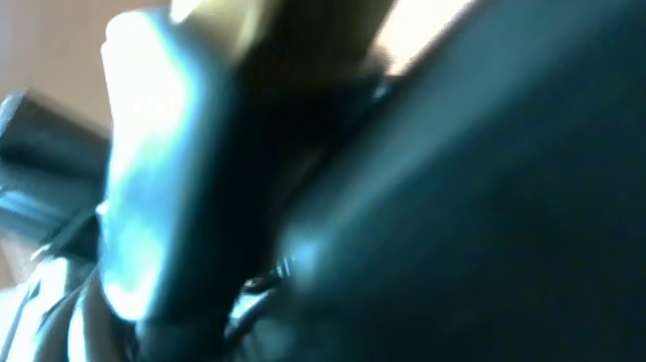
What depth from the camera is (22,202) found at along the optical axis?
0.681 feet

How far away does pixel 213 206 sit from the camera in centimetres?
7.7

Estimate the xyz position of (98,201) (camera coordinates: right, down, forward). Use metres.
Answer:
(-0.115, 0.010, 0.214)

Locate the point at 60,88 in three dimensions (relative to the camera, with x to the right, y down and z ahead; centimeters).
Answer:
(-50.8, -17.9, 80.0)

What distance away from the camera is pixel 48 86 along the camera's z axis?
31.17 inches

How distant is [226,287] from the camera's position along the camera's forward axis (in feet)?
0.272

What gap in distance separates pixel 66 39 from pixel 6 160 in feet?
2.361

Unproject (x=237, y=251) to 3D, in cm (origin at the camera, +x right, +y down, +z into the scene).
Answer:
(-1.6, 1.3, 8.0)

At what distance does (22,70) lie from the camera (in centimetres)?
76.8

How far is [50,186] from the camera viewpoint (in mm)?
204

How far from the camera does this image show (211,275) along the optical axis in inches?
3.21

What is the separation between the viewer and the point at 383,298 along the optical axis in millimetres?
66

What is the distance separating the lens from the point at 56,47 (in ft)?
2.545
